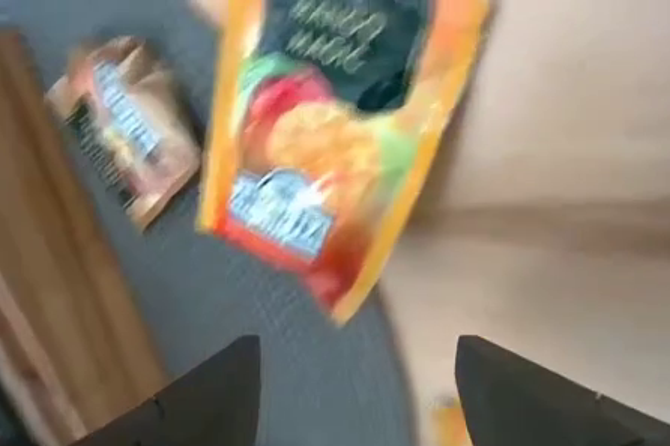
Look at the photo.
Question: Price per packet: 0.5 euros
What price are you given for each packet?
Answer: 0.5 euros

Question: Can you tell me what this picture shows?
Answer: It shows a blurry view past two dark gripper jaws of a bright orange-edged packet with a colourful fruit-like design, with a smaller brownish packet beside it on a grey surface.

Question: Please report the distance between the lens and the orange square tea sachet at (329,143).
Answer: 11.5 centimetres from the camera.

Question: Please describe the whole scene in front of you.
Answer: A shiny orange-edged packet with a dark upper panel and a blue and white label is near the top, and a smaller brownish packet with a similar label lies to its left on a grey surface. Brown wood-like strips run along the left side, and a pale beige surface fills the right. My two dark gripper jaws reach in from the bottom, and the image is blurred.

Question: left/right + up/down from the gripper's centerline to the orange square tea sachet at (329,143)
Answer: Move 0.8 centimetres to the left and 4.4 centimetres up to align with the orange square tea sachet at (329,143).

